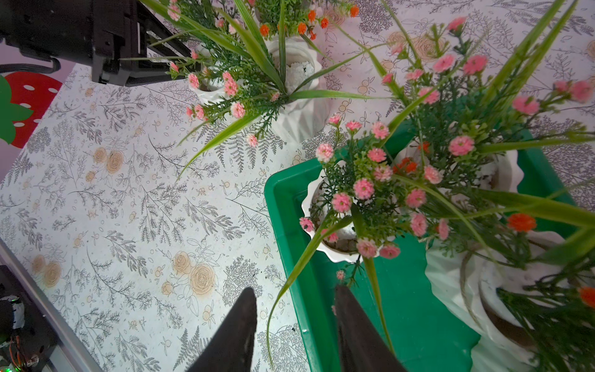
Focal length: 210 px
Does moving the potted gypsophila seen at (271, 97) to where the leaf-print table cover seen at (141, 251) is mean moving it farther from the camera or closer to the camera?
Farther
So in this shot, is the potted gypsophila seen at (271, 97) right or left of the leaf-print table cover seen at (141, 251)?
Right
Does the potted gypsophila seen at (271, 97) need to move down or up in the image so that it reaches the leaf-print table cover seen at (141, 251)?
Down
